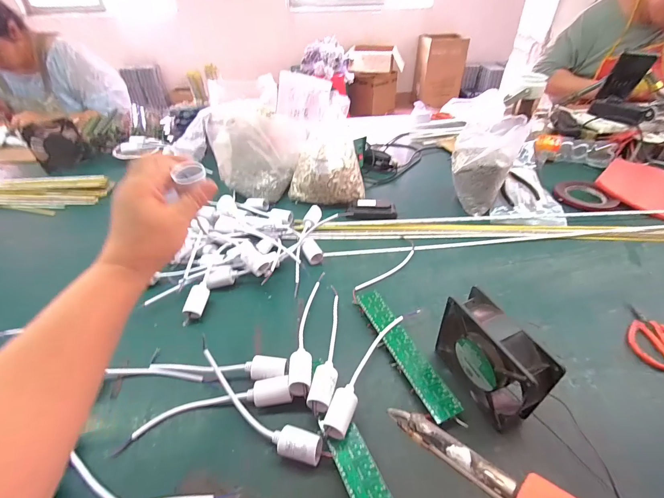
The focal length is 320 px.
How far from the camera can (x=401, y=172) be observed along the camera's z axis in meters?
0.839

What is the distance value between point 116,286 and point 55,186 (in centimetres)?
72.7

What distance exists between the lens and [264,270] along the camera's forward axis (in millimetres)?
518

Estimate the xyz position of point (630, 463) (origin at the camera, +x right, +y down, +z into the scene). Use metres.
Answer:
(0.313, 0.224, 0.330)

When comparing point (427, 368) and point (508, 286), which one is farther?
point (508, 286)

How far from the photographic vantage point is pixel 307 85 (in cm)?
75.4

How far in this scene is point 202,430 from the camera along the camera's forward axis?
0.367 m

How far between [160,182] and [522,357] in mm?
386

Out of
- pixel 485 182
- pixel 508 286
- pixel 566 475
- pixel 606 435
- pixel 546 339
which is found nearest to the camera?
pixel 566 475

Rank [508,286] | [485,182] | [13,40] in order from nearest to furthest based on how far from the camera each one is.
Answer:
[508,286] < [485,182] < [13,40]

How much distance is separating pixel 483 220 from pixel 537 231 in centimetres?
10.1

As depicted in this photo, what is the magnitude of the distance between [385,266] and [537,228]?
1.070 feet

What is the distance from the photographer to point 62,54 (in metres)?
1.060

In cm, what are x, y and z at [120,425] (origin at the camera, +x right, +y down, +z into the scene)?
(-25.0, 20.8, 37.4)

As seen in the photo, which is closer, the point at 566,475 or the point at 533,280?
the point at 566,475

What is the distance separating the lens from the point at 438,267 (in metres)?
0.564

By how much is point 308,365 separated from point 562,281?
18.16 inches

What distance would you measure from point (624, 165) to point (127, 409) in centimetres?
109.7

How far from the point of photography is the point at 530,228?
0.628m

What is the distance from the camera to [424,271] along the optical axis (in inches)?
21.99

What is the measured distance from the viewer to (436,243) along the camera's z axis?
61.1cm

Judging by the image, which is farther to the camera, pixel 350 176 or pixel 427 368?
pixel 350 176

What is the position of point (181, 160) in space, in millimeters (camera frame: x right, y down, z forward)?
(-155, -91, 327)
